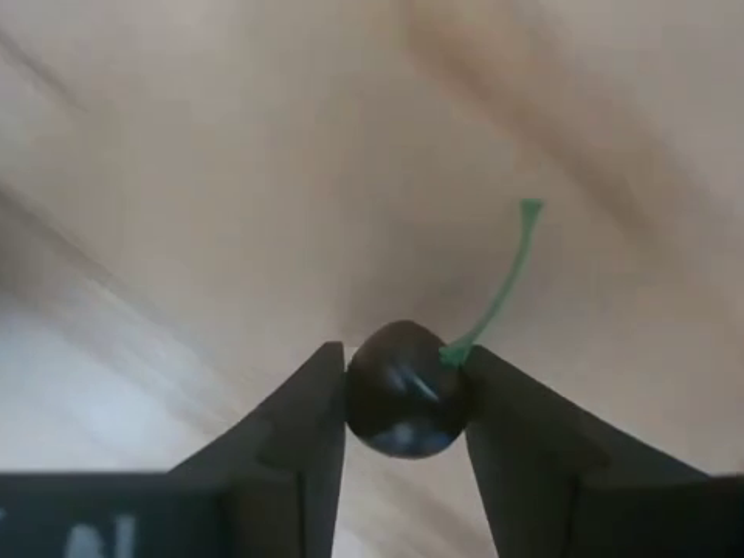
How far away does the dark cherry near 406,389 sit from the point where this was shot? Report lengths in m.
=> 0.093 m.
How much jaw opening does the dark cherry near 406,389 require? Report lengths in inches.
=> 1.0 in.
